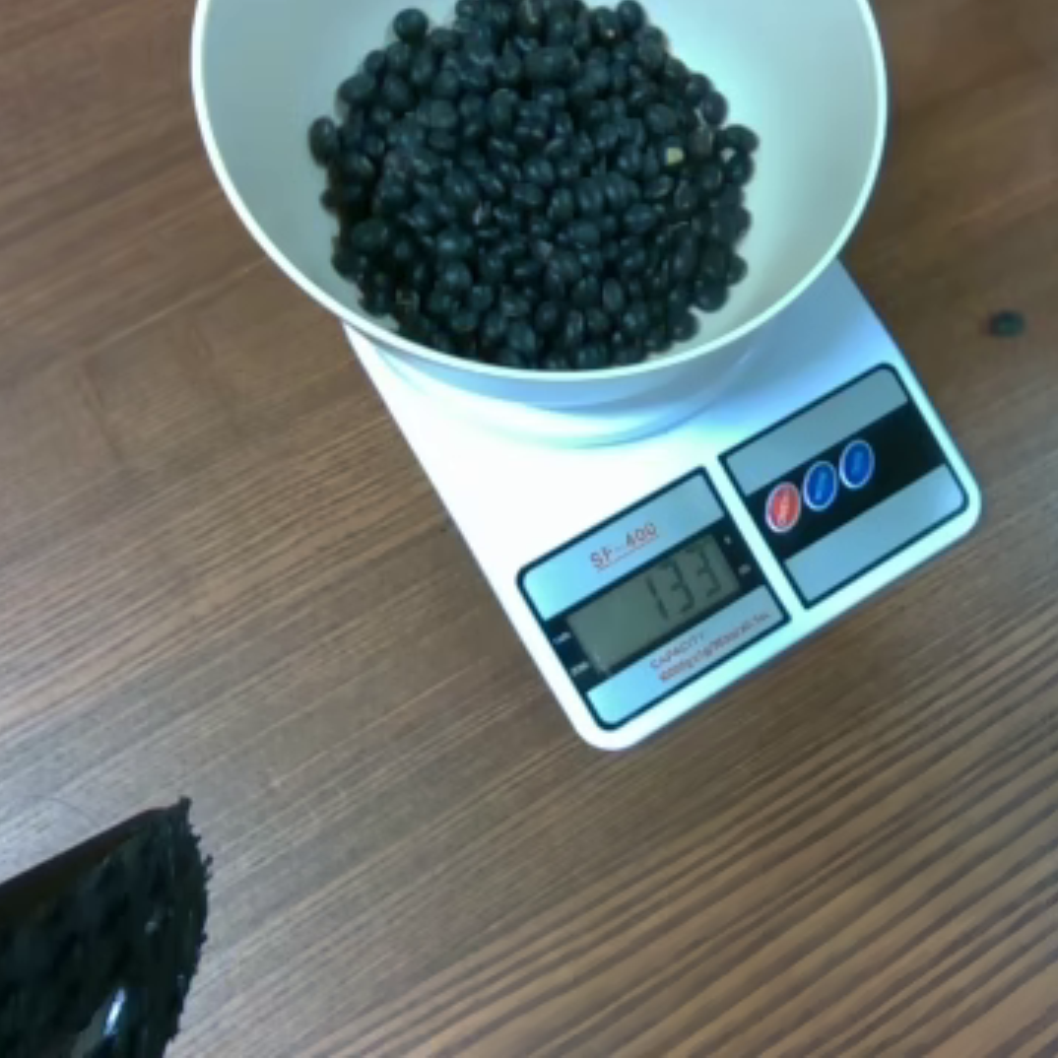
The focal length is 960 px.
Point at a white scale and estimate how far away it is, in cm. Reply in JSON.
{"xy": [678, 542], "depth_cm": 29.5}
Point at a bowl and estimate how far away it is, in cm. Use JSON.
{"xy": [781, 48], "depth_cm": 27.8}
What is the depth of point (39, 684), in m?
0.283
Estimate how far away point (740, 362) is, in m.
0.301
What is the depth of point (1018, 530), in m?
0.333
